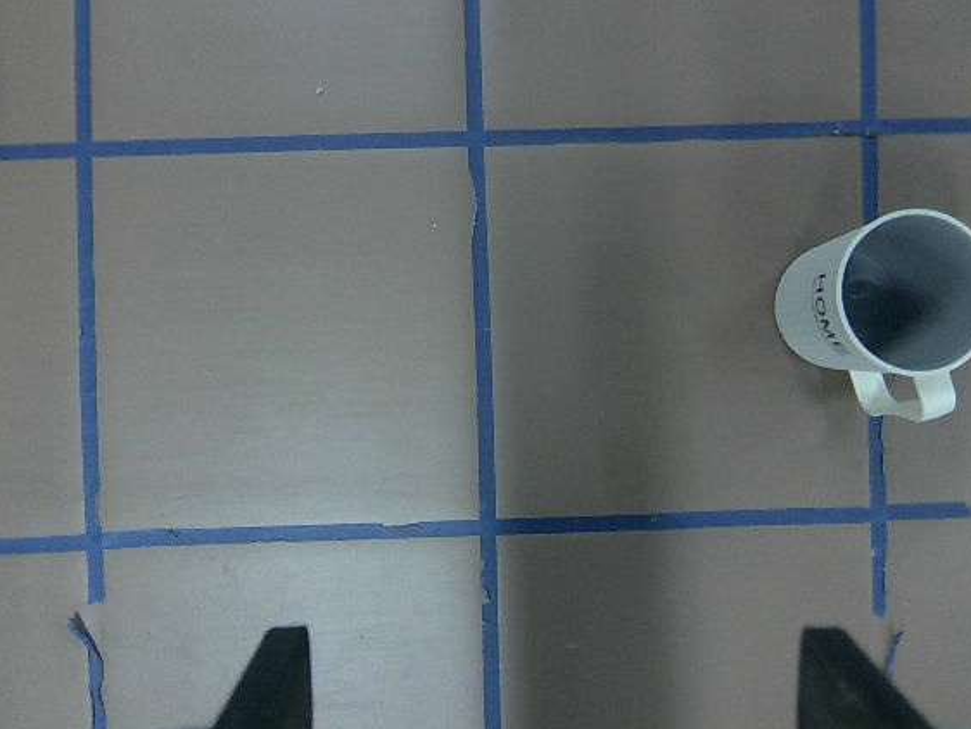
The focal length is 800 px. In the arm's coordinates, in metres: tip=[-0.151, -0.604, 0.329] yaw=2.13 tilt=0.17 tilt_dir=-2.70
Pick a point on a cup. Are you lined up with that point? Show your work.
Cup: pixel (899, 296)
Spot straight below the gripper: (502, 482)
Offset right in the picture: about 0.237 m
Offset up in the picture: about 0.108 m
Picture right, in the arm's axes = (cos(yaw), sin(yaw)) = (cos(2.13), sin(2.13)) = (-0.531, 0.848)
Picture up, in the arm's axes = (-sin(yaw), cos(yaw)) = (-0.848, -0.531)
Move = offset right * picture right + offset up * picture up = 0.237 * (-0.531, 0.848) + 0.108 * (-0.848, -0.531) = (-0.217, 0.144) m
New position = tip + move = (-0.151, -0.604) + (-0.217, 0.144) = (-0.368, -0.460) m
Length of the move = sqrt((-0.217)^2 + 0.144^2) = 0.260 m
Lined up (within 0.02 m)? 0.260 >= 0.02, so no
